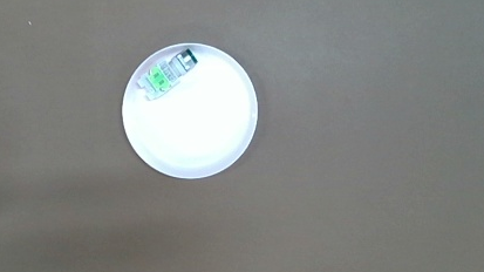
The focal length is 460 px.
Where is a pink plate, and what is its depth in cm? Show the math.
Pixel: (212, 145)
Endpoints: (141, 63), (237, 158)
Apparent size = √((237 - 141)² + (158 - 63)²) = 135 px
Actual size ≈ 18.3 cm
Distance from the camera = focal length · actual size / apparent size = 460 · 18.3 / 135 = 62.4 cm
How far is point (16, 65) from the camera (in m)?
0.638
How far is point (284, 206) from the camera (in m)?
0.640
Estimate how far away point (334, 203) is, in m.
0.637
